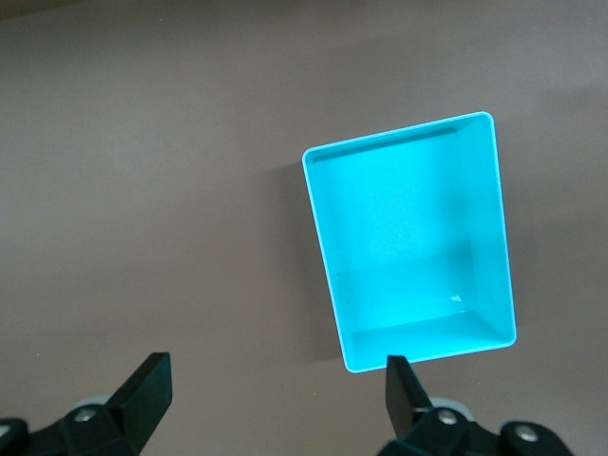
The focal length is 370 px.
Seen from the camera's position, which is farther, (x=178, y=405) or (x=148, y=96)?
(x=178, y=405)

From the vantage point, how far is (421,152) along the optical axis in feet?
1.82

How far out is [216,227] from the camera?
590 mm

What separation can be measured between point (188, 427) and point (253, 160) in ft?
1.61

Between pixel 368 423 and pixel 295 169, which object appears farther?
pixel 368 423

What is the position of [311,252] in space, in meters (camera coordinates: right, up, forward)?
(0.008, -0.036, 0.590)

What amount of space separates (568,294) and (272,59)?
0.59 metres

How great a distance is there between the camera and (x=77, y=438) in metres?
0.10

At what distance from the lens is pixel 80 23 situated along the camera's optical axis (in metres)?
0.54

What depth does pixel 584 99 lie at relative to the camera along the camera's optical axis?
20.93 inches

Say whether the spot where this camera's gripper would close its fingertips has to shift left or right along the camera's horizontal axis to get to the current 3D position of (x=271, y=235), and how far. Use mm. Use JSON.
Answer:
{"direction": "left", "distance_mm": 45}

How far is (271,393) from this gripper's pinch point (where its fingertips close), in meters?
0.53

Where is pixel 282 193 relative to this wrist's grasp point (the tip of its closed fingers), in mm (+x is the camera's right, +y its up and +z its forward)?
(-26, 116, 412)

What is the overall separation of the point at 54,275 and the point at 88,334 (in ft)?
0.38

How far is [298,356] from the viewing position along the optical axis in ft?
2.04

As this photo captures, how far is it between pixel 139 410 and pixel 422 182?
1.690 feet

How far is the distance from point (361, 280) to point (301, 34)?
38.4cm

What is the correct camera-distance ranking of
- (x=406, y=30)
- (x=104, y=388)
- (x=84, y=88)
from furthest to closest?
(x=104, y=388) > (x=84, y=88) > (x=406, y=30)

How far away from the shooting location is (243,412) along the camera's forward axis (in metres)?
0.65

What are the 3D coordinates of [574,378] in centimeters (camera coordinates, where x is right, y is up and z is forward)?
(44.6, -24.9, 60.7)

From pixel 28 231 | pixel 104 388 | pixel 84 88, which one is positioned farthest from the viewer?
pixel 104 388

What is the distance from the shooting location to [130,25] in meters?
0.54

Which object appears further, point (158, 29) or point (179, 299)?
point (179, 299)

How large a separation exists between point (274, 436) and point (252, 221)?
388mm

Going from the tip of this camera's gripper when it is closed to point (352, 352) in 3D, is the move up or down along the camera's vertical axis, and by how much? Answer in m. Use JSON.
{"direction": "down", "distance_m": 0.127}

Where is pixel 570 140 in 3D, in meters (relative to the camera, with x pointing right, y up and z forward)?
(0.394, 0.133, 0.543)

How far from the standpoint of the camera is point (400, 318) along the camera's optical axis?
0.60 m
